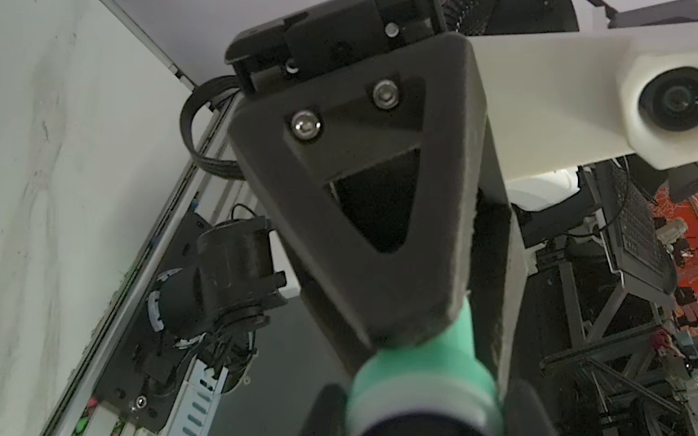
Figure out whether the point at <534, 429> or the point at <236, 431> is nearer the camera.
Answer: point at <534, 429>
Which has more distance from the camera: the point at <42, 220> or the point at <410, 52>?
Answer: point at <42, 220>
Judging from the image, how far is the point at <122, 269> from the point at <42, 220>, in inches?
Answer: 3.3
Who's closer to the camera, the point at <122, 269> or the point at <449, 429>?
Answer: point at <449, 429>
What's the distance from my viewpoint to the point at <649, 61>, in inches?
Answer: 5.7
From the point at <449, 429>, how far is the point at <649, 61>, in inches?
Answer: 4.5
